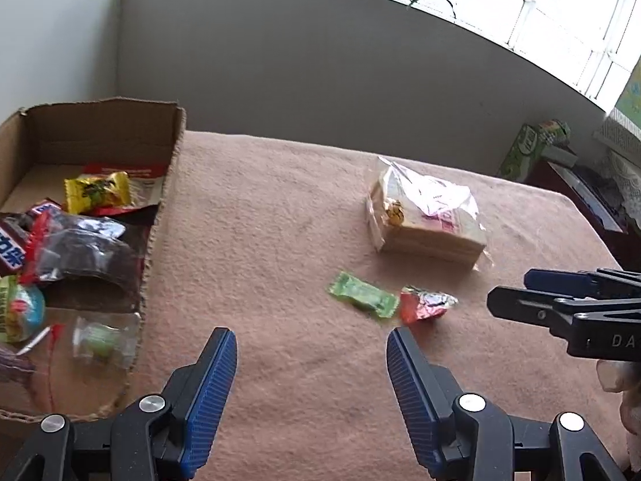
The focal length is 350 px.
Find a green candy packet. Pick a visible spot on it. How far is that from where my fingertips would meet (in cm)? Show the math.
Where the fingertips would meet: at (311, 335), depth ≈ 13.1 cm
Green candy packet: at (348, 288), depth ≈ 25.1 cm
Forward = object depth - fingertip depth = 25.1 - 13.1 = 12.0 cm
Right of the fingertips ≈ 2.7 cm
Down from the fingertips ≈ -0.2 cm
Distance = sqrt(forward^2 + right^2 + down^2) = sqrt(12.0^2 + 2.7^2 + (-0.2)^2) = 12.3 cm
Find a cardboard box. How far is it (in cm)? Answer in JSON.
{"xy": [42, 146], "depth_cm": 25.4}
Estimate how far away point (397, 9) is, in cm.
65.3
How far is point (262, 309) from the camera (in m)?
0.223
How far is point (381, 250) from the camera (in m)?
0.283
